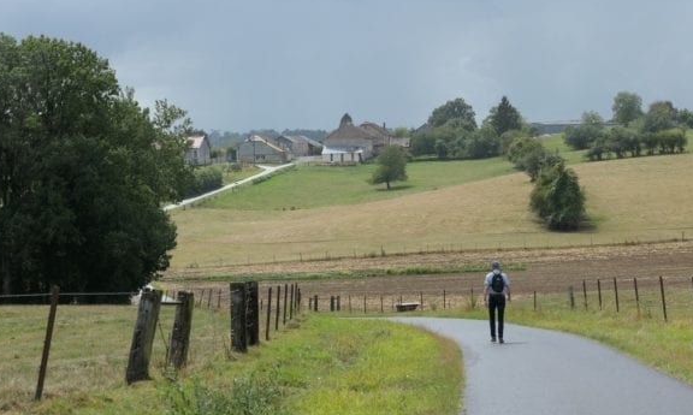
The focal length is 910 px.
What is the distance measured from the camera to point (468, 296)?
55.2 meters

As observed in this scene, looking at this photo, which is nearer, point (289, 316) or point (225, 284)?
point (289, 316)

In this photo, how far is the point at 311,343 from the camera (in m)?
21.4

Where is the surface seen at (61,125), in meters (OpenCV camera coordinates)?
(-15.20, -4.37, 48.63)

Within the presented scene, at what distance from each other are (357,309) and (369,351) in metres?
33.7

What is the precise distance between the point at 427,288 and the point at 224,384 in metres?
48.9

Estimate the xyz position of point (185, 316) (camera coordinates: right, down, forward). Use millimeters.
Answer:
(-2751, 1875, 15633)

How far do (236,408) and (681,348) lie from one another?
1108 centimetres

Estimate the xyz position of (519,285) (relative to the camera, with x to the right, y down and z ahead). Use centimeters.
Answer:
(1120, 507, 5933)

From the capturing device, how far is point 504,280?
77.4ft

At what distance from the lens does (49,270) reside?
157 ft

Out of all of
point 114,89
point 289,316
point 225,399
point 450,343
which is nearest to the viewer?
point 225,399

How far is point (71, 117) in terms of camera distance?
4859 cm

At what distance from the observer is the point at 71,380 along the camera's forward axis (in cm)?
1417

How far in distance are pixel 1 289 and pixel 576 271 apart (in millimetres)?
39128

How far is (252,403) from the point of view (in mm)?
10193

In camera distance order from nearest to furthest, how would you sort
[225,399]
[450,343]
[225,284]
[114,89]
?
[225,399]
[450,343]
[114,89]
[225,284]

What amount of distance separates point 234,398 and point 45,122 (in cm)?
4108

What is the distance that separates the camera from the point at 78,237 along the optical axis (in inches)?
1832

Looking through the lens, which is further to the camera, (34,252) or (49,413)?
(34,252)

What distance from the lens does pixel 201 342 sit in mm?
21727

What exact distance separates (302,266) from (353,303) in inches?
931

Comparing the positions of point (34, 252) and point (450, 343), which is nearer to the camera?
point (450, 343)
